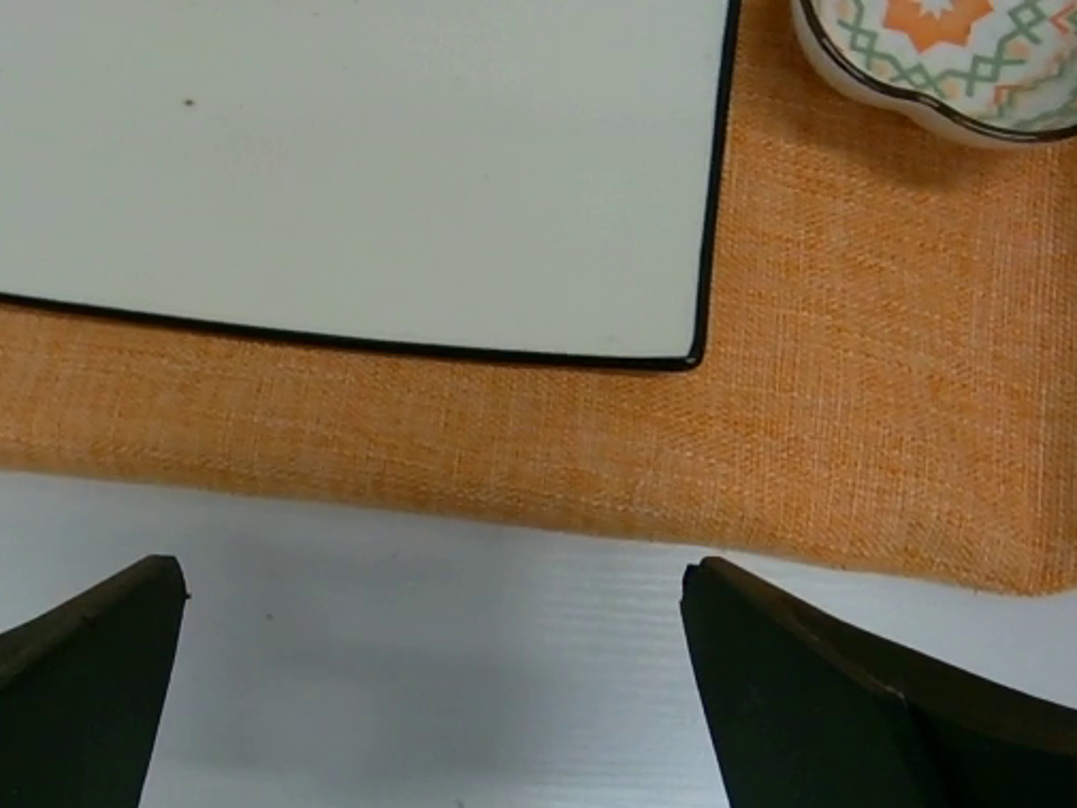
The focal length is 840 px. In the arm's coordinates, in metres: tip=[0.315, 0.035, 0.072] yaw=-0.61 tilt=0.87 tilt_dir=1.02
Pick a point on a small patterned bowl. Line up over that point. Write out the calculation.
Small patterned bowl: pixel (977, 33)
Going straight down, the gripper lands at: (456, 533)
Error right in the picture ≈ 0.140 m
Error up in the picture ≈ 0.133 m
Picture right, in the arm's axes = (cos(yaw), sin(yaw)) = (cos(-0.61), sin(-0.61)) = (0.820, -0.573)
Picture up, in the arm's axes = (-sin(yaw), cos(yaw)) = (0.573, 0.820)
Move = error right × picture right + error up × picture up = 0.140 × (0.820, -0.573) + 0.133 × (0.573, 0.820) = (0.191, 0.029) m
Goal = tip + move = (0.315, 0.035) + (0.191, 0.029) = (0.506, 0.064) m
Distance to move = √(0.191² + 0.029²) = 0.193 m
Already lined up (within 0.02 m)? 0.193 ≥ 0.02, so no
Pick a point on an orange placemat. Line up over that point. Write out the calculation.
Orange placemat: pixel (896, 406)
Going straight down, the gripper lands at: (456, 533)
Error right in the picture ≈ 0.117 m
Error up in the picture ≈ 0.034 m
Picture right, in the arm's axes = (cos(yaw), sin(yaw)) = (cos(-0.61), sin(-0.61)) = (0.820, -0.573)
Picture up, in the arm's axes = (-sin(yaw), cos(yaw)) = (0.573, 0.820)
Move = error right × picture right + error up × picture up = 0.117 × (0.820, -0.573) + 0.034 × (0.573, 0.820) = (0.115, -0.039) m
Goal = tip + move = (0.315, 0.035) + (0.115, -0.039) = (0.430, -0.004) m
Distance to move = √(0.115² + (-0.039)²) = 0.121 m
Already lined up (within 0.02 m)? 0.121 ≥ 0.02, so no
